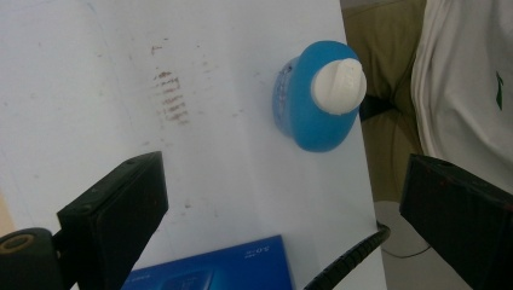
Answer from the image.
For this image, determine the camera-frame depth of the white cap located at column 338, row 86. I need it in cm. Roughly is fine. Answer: The estimated depth of the white cap located at column 338, row 86 from the camera is 16 cm.
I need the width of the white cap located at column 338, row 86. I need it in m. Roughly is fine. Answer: A gripper closing on the white cap located at column 338, row 86 needs an opening of about 0.03 m.
